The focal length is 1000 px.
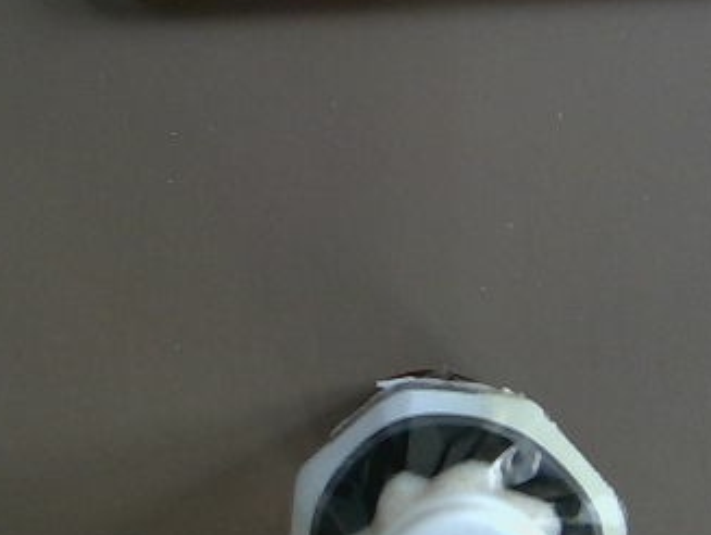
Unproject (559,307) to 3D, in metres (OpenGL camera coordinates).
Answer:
(0.071, -0.014, -0.357)

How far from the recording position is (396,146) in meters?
0.365

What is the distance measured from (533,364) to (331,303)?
0.073 metres

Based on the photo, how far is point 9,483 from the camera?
1.187 feet

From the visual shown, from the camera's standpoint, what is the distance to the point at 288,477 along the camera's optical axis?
14.06 inches

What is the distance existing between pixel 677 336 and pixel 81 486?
214 mm

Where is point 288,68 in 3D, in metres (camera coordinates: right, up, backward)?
(-0.025, 0.074, -0.369)

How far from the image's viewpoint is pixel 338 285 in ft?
1.187

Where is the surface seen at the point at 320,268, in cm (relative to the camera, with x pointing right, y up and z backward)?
(-1.3, 0.0, -36.3)

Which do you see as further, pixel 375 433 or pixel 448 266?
pixel 448 266

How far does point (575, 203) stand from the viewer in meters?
0.360

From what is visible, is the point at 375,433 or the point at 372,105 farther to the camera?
the point at 372,105

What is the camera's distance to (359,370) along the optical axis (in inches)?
14.13

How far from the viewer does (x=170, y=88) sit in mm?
371

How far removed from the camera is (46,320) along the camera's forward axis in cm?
36.6

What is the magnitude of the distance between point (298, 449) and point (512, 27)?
17.0 centimetres

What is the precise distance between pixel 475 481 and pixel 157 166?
23.0cm

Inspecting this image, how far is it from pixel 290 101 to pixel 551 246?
107 millimetres

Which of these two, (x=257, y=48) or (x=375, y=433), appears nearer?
(x=375, y=433)

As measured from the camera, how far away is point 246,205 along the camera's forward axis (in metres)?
0.366

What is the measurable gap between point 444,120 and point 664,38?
0.083 m
